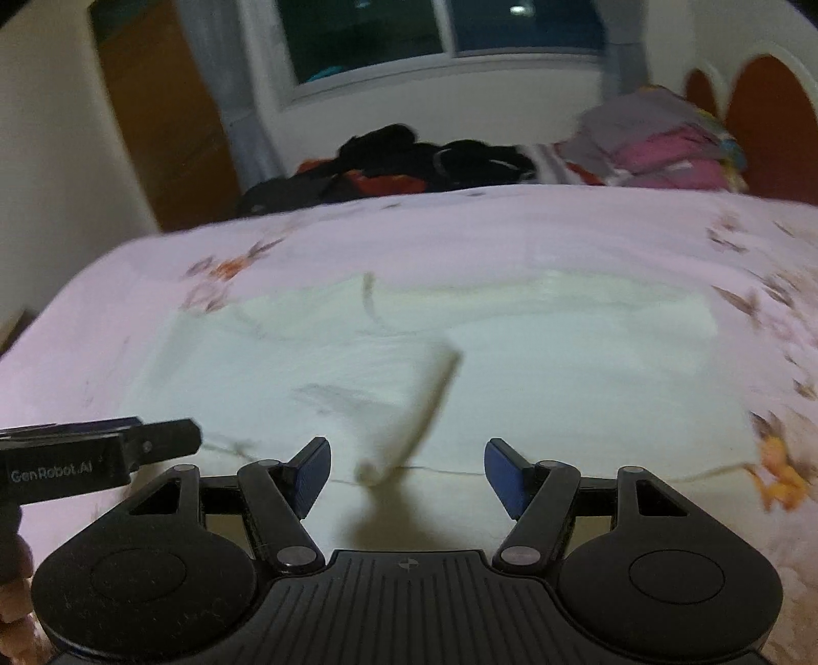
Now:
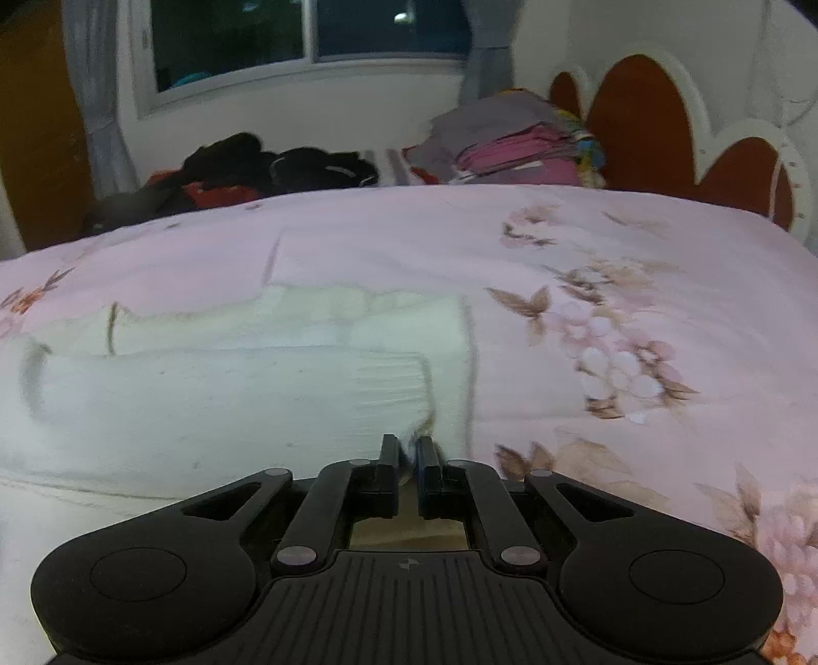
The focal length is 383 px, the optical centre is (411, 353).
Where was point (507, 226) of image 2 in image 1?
[712, 232]
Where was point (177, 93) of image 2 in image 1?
[317, 86]
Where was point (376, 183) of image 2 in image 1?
[535, 178]
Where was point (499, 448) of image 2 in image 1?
[752, 415]
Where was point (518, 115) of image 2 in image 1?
[663, 114]
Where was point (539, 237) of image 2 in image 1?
[736, 244]
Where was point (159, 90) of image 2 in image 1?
[298, 83]
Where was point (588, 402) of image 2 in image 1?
[796, 385]
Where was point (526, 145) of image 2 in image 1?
[675, 145]
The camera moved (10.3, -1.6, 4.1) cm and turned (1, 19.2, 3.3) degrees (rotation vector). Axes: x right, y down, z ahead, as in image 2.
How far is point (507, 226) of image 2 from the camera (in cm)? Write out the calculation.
Match in image 1: (712, 232)
Lens distortion: too large to triangulate
Depth by eye ≈ 35.1 cm
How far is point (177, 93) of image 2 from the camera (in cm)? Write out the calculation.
Match in image 1: (317, 86)
Lens distortion: too large to triangulate
Depth by eye ≈ 127.5 cm
